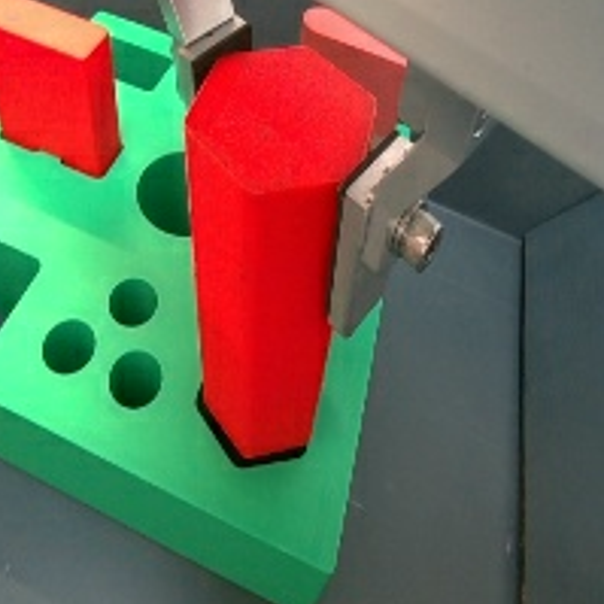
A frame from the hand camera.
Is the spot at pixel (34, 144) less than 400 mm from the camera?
yes
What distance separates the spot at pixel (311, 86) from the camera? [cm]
13.6
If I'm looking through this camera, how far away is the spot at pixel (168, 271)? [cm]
22.4
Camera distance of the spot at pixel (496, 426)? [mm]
278
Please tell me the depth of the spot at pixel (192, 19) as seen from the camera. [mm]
136
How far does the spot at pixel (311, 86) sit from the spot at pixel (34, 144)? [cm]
18.7
